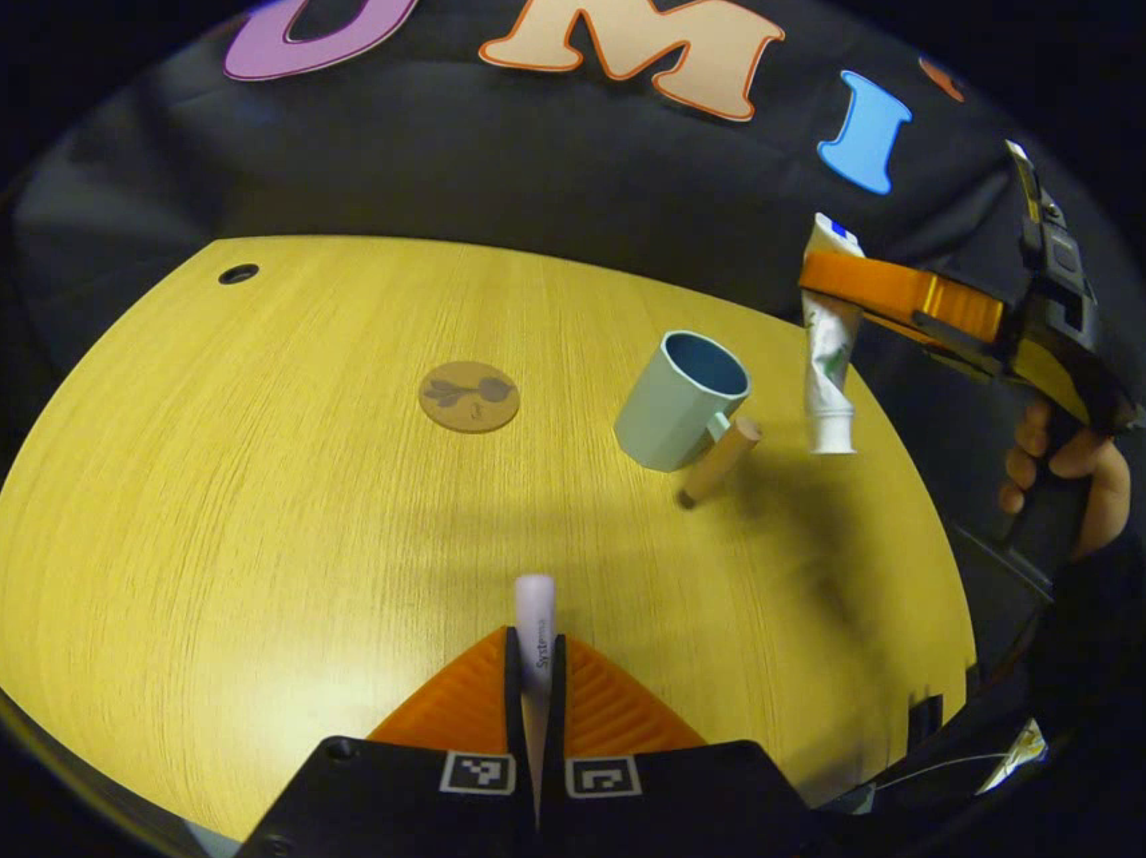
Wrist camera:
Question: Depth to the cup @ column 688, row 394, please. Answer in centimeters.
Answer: Approx. 28.4 cm.

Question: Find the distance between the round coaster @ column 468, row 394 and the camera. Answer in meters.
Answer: Approx. 0.349 m.

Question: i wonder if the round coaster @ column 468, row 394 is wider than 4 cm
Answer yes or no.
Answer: Yes.

